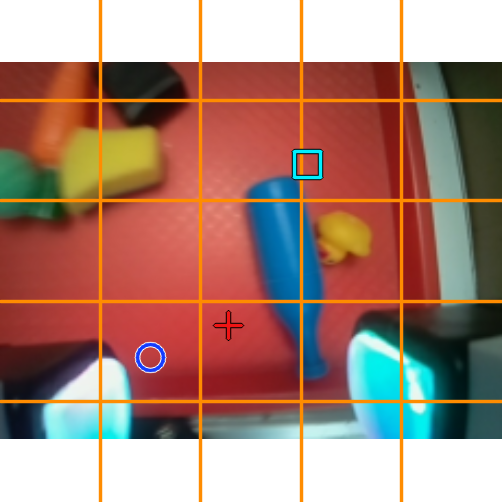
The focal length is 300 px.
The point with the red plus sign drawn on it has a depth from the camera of 18.8 cm.
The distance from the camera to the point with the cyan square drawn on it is 20.1 cm.
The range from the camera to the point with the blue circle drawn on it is 18.2 cm.
